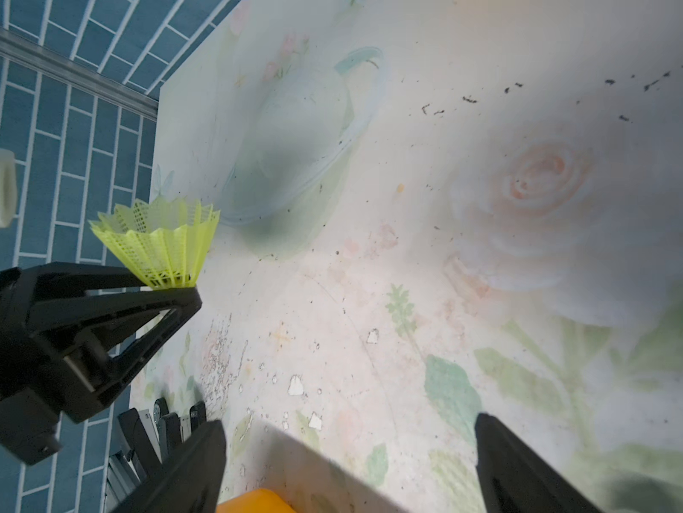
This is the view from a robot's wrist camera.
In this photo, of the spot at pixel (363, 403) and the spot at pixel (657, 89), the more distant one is the spot at pixel (363, 403).
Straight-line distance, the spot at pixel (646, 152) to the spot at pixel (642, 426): 116mm.
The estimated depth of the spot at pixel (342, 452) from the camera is 226mm.
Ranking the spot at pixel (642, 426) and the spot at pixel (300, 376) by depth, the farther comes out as the spot at pixel (300, 376).
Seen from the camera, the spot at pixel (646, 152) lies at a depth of 135mm.
